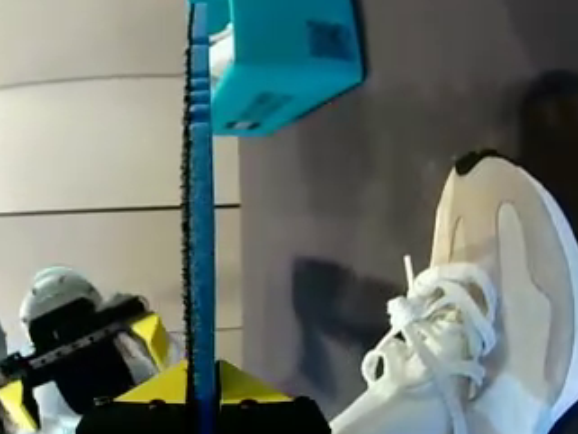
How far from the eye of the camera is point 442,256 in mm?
202

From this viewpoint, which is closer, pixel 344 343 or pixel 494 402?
pixel 494 402

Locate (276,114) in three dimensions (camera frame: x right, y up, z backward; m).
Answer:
(-0.015, 0.146, -0.529)

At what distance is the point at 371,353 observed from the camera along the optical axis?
0.664ft

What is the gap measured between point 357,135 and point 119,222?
1.372m

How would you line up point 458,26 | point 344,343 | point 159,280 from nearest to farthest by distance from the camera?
point 458,26, point 344,343, point 159,280

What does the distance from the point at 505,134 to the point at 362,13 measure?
22.2 cm

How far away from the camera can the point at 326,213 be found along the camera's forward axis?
48.9 cm

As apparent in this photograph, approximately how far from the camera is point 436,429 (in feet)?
0.474

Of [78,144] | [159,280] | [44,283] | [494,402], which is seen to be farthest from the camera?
[159,280]

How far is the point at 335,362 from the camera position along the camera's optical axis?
466 millimetres

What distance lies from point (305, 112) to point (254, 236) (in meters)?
0.373

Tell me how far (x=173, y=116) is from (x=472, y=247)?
172.5 cm

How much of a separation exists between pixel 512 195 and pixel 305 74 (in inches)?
10.02

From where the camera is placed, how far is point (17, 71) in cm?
145.6

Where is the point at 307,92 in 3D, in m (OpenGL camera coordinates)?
(0.025, 0.145, -0.430)

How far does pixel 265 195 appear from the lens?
0.740 meters

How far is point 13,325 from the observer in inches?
62.47

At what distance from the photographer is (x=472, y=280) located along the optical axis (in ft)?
0.543

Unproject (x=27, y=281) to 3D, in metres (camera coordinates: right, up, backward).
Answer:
(-1.244, -0.319, -1.493)

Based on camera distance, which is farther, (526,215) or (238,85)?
(238,85)

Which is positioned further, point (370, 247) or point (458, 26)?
point (370, 247)

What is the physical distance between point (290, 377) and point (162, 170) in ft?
4.049
